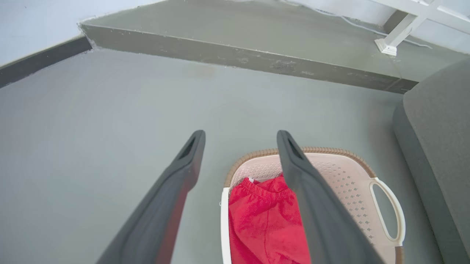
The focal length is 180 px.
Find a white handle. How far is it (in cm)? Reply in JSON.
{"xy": [397, 240], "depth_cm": 26.4}
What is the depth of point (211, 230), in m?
0.354
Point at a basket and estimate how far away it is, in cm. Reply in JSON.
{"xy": [348, 174], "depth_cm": 34.3}
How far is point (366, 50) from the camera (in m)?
0.620
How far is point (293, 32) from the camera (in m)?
0.588
